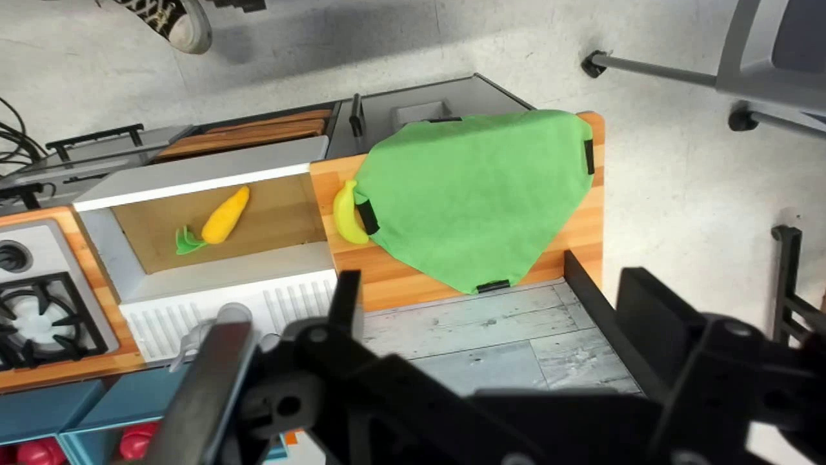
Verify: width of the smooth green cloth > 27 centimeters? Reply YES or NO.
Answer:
YES.
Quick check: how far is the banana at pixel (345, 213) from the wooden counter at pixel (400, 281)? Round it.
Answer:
14 centimeters.
